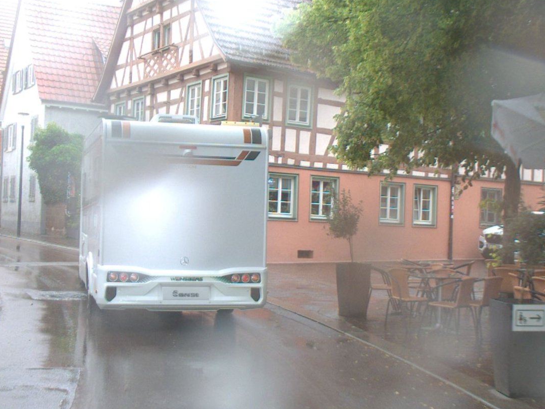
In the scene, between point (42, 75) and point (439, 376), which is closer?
point (439, 376)

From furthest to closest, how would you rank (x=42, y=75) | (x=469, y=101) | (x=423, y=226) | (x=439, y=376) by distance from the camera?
(x=42, y=75)
(x=423, y=226)
(x=469, y=101)
(x=439, y=376)

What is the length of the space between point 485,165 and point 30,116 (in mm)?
28280

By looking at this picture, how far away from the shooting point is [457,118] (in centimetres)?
1419

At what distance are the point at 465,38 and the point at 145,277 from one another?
541 centimetres

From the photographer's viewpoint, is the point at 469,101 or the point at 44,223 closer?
the point at 469,101

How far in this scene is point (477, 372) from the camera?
7.83m

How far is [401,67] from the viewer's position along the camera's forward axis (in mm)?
11662

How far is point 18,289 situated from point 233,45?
1082 cm

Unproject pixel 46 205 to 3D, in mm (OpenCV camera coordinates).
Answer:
(-10303, 24, 36482)

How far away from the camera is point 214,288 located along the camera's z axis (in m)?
10.2

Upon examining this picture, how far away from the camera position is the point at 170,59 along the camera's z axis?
84.9 ft

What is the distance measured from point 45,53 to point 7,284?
959 inches

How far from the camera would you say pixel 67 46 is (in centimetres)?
3882

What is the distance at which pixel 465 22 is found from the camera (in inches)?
433

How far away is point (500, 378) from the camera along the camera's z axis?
23.8 ft

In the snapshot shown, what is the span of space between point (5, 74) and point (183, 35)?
1986cm

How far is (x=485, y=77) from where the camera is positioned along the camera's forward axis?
560 inches

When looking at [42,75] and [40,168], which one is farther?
[42,75]

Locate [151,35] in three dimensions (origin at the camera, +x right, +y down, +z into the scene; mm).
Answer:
(-4076, -5389, 27104)

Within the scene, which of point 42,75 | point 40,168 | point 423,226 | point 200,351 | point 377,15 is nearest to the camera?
point 200,351

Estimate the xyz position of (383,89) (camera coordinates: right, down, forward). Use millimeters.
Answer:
(1653, -1627, 12222)

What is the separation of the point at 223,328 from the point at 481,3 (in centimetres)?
509
